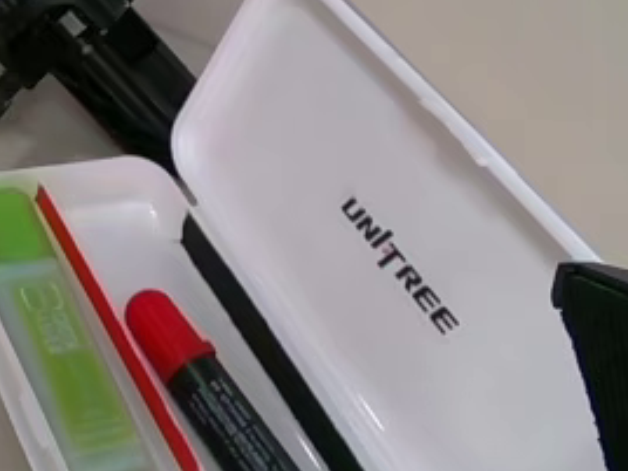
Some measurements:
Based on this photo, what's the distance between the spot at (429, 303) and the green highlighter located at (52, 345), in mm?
113 millimetres
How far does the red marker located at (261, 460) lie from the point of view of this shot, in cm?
27.1 centimetres
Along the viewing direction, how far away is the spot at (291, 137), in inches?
12.4 inches
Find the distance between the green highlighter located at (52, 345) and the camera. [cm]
27.4 centimetres
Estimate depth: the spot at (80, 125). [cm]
38.8 centimetres
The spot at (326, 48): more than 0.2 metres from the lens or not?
yep
